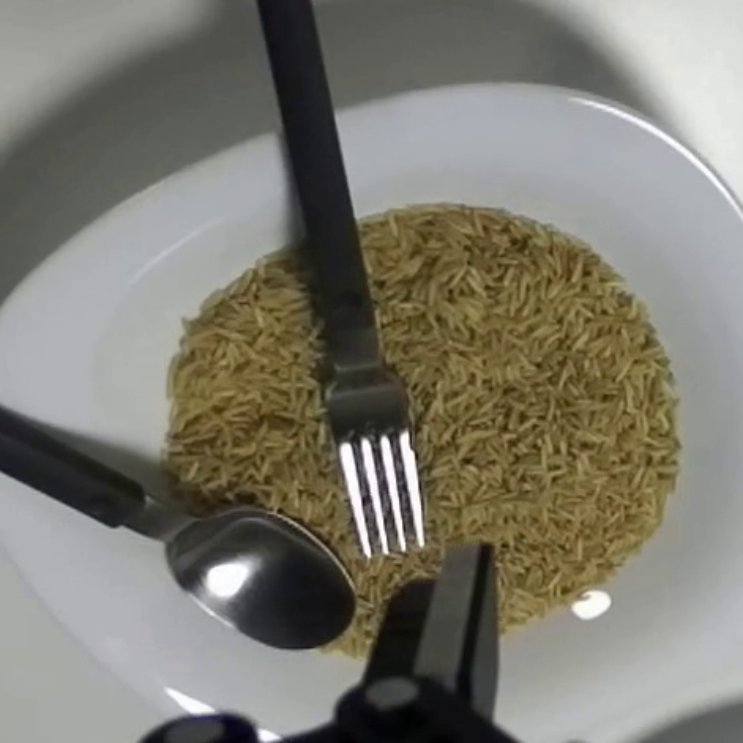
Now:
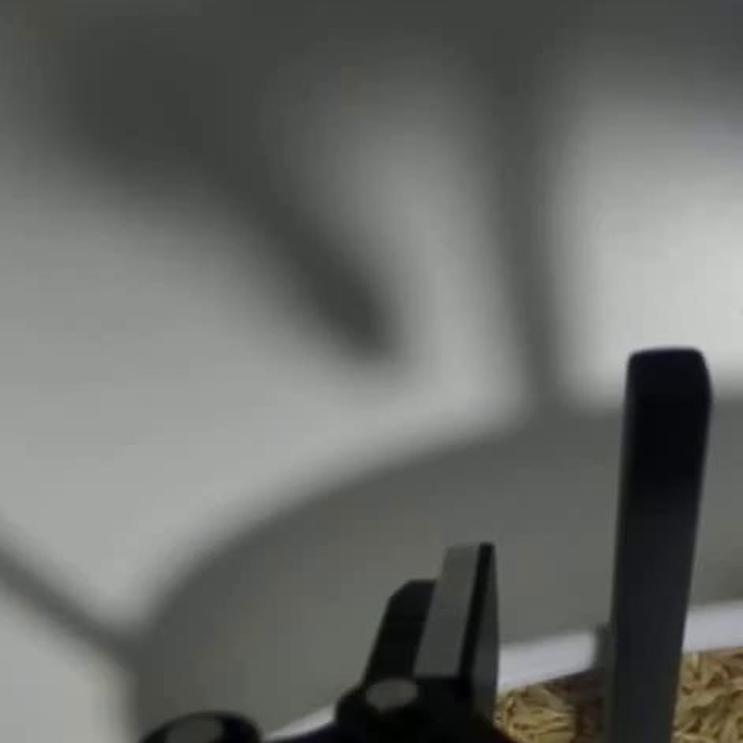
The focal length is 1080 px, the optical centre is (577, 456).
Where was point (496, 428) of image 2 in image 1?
[194, 25]
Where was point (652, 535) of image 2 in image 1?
out of view
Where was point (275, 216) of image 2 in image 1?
out of view
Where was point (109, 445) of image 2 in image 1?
out of view
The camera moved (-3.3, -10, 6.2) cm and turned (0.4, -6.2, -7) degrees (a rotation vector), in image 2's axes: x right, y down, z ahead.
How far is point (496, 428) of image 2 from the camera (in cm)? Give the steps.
In image 1: (194, 25)
Lens distortion: small
Corrected for the turn = (194, 25) rotated by (-0.4, 6.2, 7) degrees = (374, 11)
Disparity in y = 11 - 428 = -417 px
Pixels from centre = 11 - 456 = -445 px
Depth = (focal length · move down - pixels from centre · move ahead) / disparity = (1080 · (-10) - (-445) · 6.2) / (-417) = (-10800 - (-2759)) / (-417) = -8041 / (-417) = 19.3 cm
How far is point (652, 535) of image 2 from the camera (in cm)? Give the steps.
In image 1: out of view, so can't triangulate
Estimated depth ≈ 13.8 cm
